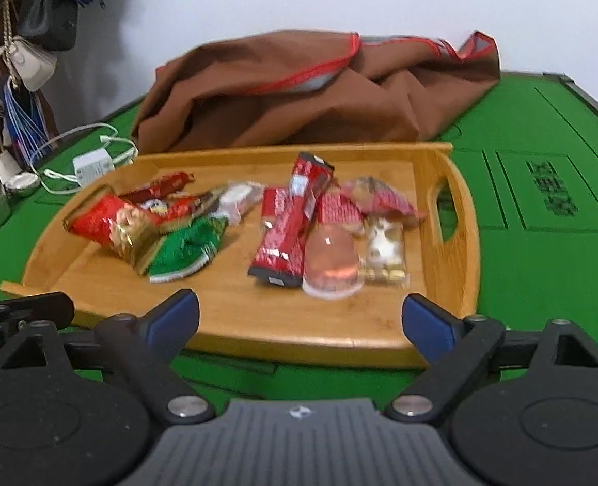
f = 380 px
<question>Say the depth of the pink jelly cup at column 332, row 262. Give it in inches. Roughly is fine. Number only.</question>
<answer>10</answer>
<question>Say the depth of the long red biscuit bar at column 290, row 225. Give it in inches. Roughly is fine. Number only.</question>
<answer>11</answer>
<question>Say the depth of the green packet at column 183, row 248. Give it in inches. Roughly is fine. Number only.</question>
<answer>11</answer>
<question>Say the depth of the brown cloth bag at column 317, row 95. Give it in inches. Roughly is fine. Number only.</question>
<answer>15</answer>
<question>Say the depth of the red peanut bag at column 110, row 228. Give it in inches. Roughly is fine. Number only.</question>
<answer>11</answer>
